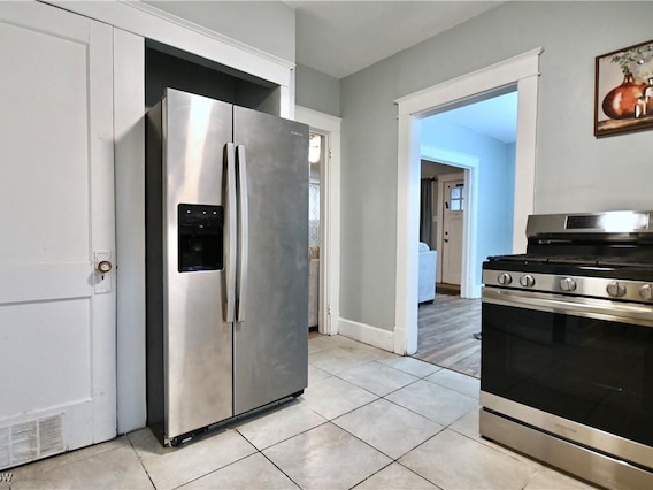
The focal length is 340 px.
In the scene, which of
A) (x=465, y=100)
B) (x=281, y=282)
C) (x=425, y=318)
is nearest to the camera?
(x=281, y=282)

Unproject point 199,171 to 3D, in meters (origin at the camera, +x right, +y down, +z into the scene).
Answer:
(-0.64, -0.37, 1.69)

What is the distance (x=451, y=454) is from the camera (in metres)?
1.69

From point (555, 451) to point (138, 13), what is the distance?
2.98 meters

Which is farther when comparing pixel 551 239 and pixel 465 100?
pixel 465 100

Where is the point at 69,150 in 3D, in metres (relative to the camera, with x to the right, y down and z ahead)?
(-1.25, -0.46, 1.62)

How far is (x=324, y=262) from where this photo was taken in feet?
11.8

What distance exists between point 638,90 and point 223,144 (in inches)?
85.3

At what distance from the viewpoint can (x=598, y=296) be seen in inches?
57.1

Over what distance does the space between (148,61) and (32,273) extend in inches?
59.6

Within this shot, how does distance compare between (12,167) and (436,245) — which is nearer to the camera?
(12,167)

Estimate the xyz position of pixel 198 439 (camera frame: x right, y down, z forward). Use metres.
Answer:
(-0.67, 1.01, 1.76)

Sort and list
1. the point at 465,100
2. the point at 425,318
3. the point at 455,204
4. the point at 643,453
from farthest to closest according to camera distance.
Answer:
the point at 455,204, the point at 425,318, the point at 465,100, the point at 643,453

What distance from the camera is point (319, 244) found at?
3843 millimetres

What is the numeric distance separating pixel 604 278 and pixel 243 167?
1.70m

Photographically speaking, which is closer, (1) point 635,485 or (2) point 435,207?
(1) point 635,485

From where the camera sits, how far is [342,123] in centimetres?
356

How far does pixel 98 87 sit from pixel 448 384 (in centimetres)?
283

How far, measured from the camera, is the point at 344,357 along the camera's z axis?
3.00 meters

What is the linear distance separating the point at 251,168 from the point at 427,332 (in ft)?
9.22

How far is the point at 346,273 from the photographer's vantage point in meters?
3.60

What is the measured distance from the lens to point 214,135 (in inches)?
67.7

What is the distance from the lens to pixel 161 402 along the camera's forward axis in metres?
1.71
